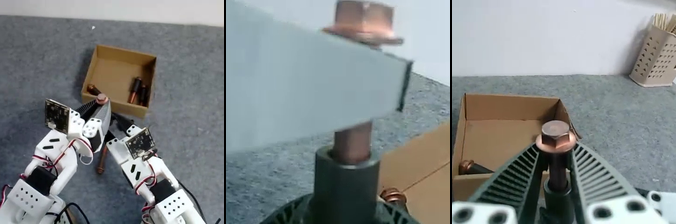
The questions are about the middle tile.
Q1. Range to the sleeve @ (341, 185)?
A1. 0.102 metres

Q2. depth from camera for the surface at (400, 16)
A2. 0.505 metres

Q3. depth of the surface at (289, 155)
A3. 0.334 metres

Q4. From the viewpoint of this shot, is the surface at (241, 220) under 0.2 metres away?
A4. no

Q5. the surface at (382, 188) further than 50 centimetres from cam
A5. no

